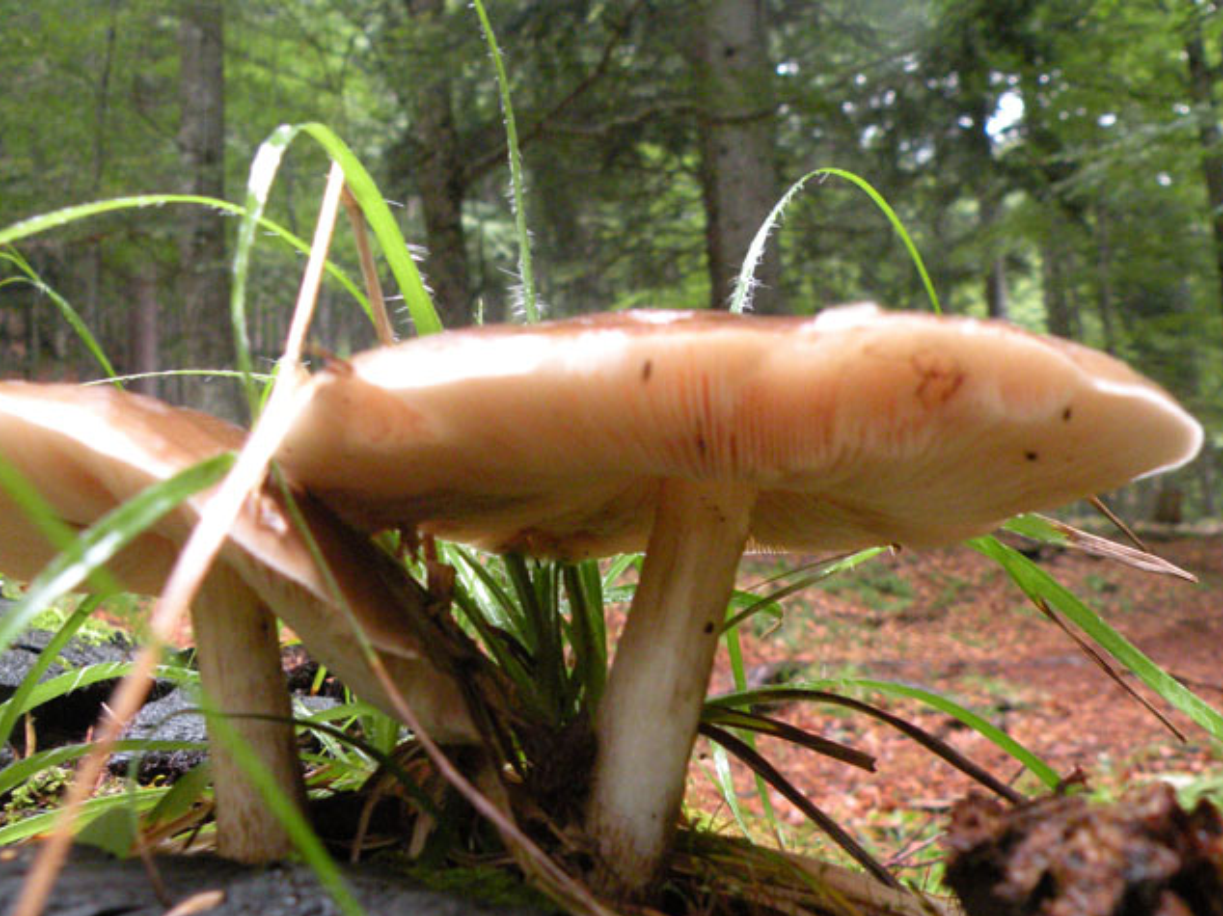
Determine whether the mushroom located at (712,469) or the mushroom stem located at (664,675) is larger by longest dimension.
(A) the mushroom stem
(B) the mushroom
B
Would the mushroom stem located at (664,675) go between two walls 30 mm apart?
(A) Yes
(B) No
A
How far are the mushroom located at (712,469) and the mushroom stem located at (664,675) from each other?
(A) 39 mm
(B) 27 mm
B
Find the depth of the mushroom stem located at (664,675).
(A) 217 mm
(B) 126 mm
B
